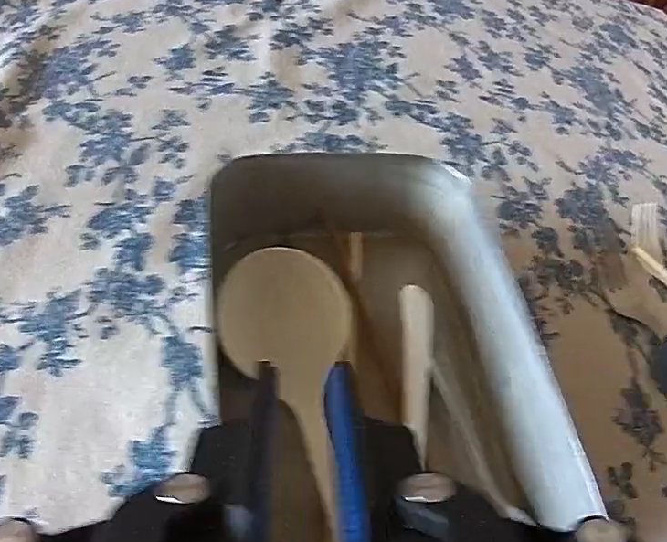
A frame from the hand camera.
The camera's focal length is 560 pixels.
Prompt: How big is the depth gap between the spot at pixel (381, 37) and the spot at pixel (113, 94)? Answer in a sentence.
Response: Relative to the camera, the spot at pixel (381, 37) is deeper than the spot at pixel (113, 94) by 10.7 centimeters.

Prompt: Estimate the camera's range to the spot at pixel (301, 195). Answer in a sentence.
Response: The range from the camera to the spot at pixel (301, 195) is 26.8 centimeters.

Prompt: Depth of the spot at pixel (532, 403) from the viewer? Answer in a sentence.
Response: The camera sees the spot at pixel (532, 403) at a depth of 20.8 centimeters.

